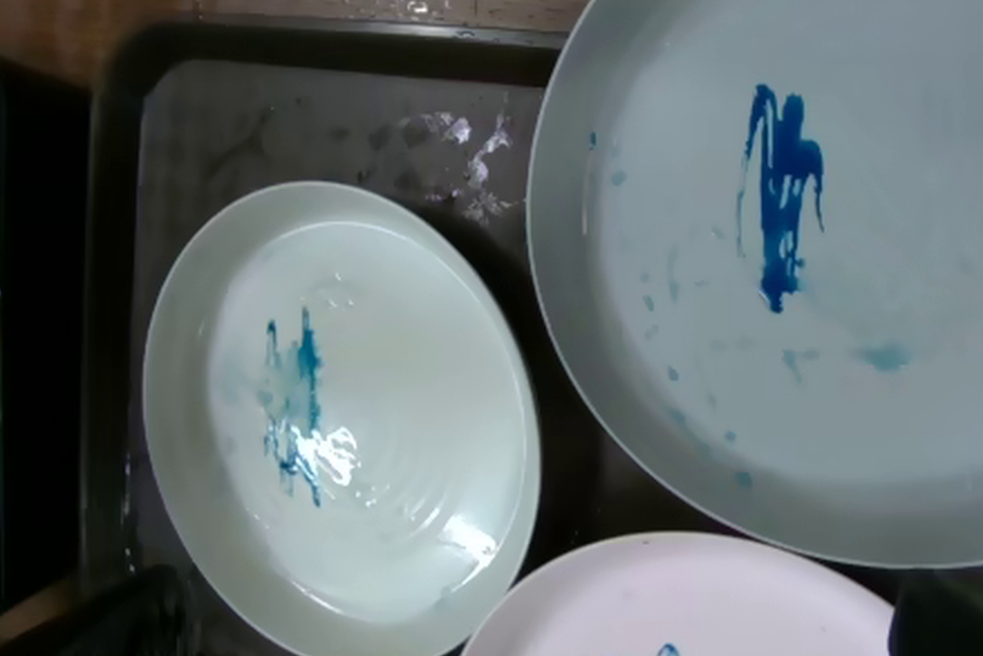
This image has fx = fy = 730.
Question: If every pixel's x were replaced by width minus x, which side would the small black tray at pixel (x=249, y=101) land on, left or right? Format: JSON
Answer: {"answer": "right"}

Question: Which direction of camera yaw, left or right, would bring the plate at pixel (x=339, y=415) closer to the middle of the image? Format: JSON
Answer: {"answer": "left"}

